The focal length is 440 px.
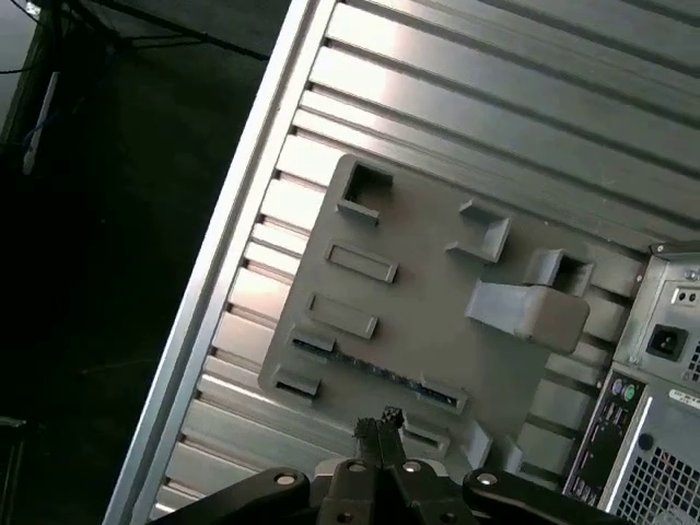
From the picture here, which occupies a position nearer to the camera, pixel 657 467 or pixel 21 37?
pixel 657 467

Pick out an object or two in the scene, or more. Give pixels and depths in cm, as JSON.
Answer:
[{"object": "grey holder plate", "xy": [436, 273], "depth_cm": 35.7}]

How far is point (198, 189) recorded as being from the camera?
120.3 centimetres

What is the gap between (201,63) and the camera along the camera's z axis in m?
1.223

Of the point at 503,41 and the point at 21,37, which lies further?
the point at 21,37

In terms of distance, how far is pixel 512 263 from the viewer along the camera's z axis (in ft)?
1.171

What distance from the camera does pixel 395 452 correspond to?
0.134m

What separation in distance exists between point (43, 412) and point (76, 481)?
21.3cm

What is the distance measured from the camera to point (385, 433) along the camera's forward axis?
0.150m

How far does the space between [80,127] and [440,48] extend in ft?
3.961

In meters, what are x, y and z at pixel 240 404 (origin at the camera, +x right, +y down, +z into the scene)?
(-0.092, 0.115, 0.367)

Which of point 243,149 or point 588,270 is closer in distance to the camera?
point 588,270

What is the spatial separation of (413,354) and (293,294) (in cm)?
11.1

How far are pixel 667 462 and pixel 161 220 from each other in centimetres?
120.7

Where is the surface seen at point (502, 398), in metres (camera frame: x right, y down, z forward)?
(0.127, 0.107, 0.356)

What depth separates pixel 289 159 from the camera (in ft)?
1.212

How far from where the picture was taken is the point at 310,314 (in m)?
0.355

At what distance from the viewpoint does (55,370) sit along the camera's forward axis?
3.945 ft
